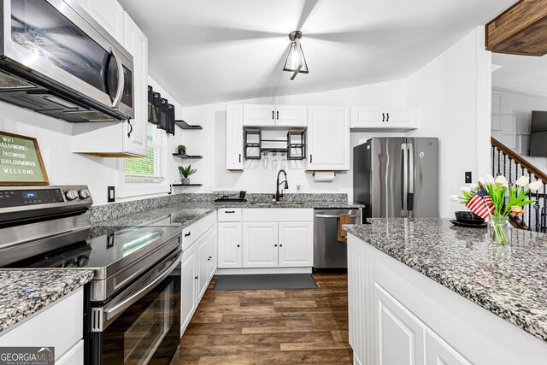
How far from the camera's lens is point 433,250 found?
3.45 ft

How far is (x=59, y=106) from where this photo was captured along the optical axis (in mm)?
1290

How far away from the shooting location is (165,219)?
1.98 m

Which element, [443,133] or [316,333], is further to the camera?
[443,133]

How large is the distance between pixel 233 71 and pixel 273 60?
47cm

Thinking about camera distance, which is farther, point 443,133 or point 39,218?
point 443,133

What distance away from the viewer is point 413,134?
12.1ft

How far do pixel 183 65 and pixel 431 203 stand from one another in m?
3.20

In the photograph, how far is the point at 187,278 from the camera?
6.39 ft

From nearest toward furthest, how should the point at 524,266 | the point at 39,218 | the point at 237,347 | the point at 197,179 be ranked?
the point at 524,266 → the point at 39,218 → the point at 237,347 → the point at 197,179

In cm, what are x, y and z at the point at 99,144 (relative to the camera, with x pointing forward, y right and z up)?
(163, -112, 25)

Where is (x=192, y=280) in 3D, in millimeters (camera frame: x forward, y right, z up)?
(2092, -664, -808)

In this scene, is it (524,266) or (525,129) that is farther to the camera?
(525,129)

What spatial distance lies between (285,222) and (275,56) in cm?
191

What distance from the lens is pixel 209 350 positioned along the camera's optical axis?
1799 mm

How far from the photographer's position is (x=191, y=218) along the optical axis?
207 cm

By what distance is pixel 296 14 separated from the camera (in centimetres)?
199

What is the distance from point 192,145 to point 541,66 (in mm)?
5009

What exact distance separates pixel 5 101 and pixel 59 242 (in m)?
0.71

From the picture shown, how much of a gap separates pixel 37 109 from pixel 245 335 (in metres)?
1.97

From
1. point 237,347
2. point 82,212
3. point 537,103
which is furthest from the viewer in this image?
point 537,103

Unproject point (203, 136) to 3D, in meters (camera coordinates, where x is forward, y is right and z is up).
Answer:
(3.83, -1.05, 0.70)

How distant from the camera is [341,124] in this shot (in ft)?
11.6
